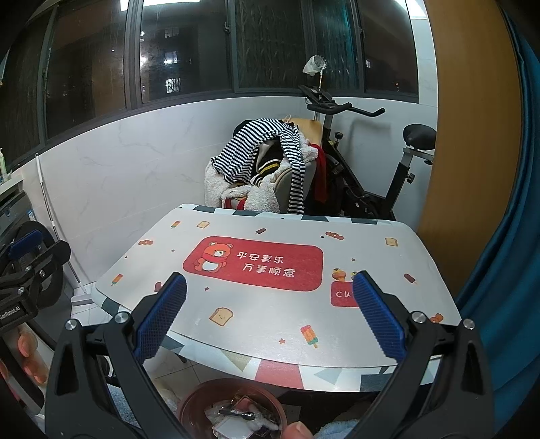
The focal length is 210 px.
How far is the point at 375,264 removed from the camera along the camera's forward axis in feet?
1.62

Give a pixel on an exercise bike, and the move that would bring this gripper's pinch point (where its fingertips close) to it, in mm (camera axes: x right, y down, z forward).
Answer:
(396,186), offset (658, -193, 808)

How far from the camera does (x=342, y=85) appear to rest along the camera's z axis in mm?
1493

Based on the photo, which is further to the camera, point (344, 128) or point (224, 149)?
point (344, 128)

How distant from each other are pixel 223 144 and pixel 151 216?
0.67 m

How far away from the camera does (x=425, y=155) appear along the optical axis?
75.4cm

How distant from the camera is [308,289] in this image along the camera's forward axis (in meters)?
0.45

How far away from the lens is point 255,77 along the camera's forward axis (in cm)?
141.4

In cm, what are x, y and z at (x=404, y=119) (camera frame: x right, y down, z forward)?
(81.5, -59.4, 97.2)

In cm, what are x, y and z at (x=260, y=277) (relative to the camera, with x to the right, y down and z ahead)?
(-2.4, 15.0, 49.4)

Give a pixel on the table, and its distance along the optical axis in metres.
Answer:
[270, 321], 0.381 metres

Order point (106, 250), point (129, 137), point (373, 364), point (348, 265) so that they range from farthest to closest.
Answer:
1. point (106, 250)
2. point (129, 137)
3. point (348, 265)
4. point (373, 364)

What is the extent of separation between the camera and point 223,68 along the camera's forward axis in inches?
48.14

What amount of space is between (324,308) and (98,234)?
1.38 metres

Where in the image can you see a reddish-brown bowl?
[192,400]

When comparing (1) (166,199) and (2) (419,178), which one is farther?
(1) (166,199)

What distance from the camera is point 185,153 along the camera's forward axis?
117.7cm

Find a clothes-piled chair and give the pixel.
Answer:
(263, 169)

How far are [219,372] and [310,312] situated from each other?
23.39 inches

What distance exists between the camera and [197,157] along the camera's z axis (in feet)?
4.04

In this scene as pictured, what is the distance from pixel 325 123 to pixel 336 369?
128.9cm
